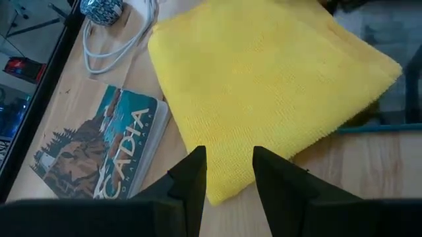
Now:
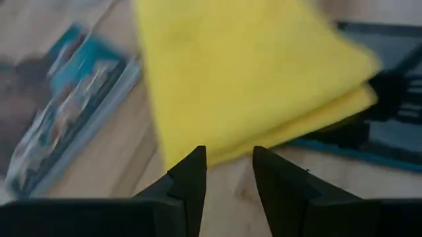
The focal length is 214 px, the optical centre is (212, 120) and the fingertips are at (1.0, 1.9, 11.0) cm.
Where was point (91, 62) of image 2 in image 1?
[129, 113]
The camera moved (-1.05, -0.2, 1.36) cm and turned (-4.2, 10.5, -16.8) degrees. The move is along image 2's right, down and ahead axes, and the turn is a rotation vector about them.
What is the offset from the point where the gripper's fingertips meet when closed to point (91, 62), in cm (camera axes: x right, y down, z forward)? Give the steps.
Same point in image 1: (129, 113)
Lens distortion: small
With the camera's turn undone = (129, 113) rotated by (4.2, -10.5, 16.8) degrees = (88, 64)
Parallax in x = 88 - 91 = -3 px, too small to triangulate
Estimated depth ≈ 20.3 cm
Right of the camera = (x - centre x) × depth / focal length = (91 - 212) × 20.3 / 214 = -11.5 cm
Down from the camera = (y - centre y) × depth / focal length = (62 - 120) × 20.3 / 214 = -5.5 cm
Offset = (right, down, depth) - fingertips = (-11.5, -5.5, 20.3) - (1.0, 1.9, 11.0) = (-12.5, -7.4, 9.3) cm
If I closed now, would that point be between the fingertips? no
